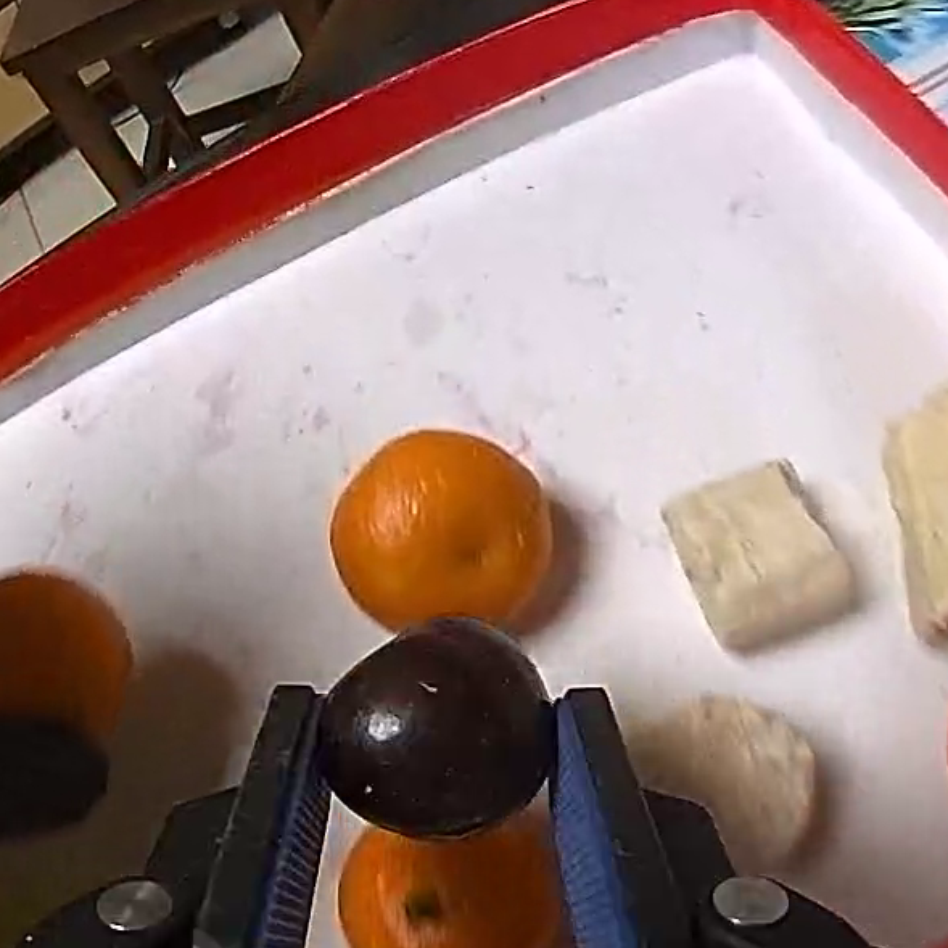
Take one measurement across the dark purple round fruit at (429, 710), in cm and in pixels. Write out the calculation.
Real span ≈ 2.6 cm
Opposite edges: (407, 631), (465, 835)
Span in the image = √((465 − 407)² + (835 − 631)²) = 212 px
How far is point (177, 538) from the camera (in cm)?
20.6
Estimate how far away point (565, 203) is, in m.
0.221
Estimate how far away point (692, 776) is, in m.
0.138
